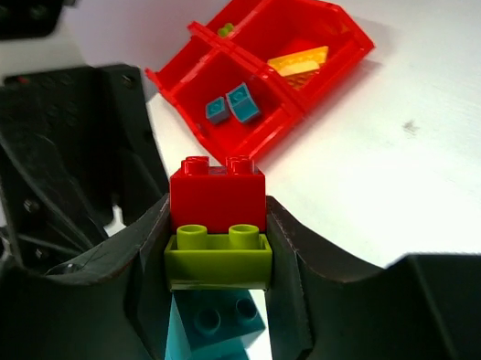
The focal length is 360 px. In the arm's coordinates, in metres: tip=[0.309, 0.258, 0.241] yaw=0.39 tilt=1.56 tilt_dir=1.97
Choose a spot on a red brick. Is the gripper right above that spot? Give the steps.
Red brick: at (219, 198)
Where the gripper would land: (374, 329)
Offset right in the picture ≈ 0.016 m, ignoring height (the point only appears left of the landing spot because of the viewpoint)
Offset up in the picture ≈ -0.016 m, ignoring height (the point only appears above the landing spot because of the viewpoint)
Picture right, in the arm's axes = (cos(yaw), sin(yaw)) = (cos(0.39), sin(0.39)) = (0.925, 0.380)
Picture up, in the arm's axes = (-sin(yaw), cos(yaw)) = (-0.380, 0.925)
Move = offset right × picture right + offset up × picture up = 0.016 × (0.925, 0.380) + (-0.016) × (-0.380, 0.925) = (0.021, -0.009) m
Goal = tip + move = (0.309, 0.258) + (0.021, -0.009) = (0.330, 0.249) m
Distance to move = √(0.021² + (-0.009)²) = 0.023 m
Lined up (within 0.02 m)? 0.023 ≥ 0.02, so no
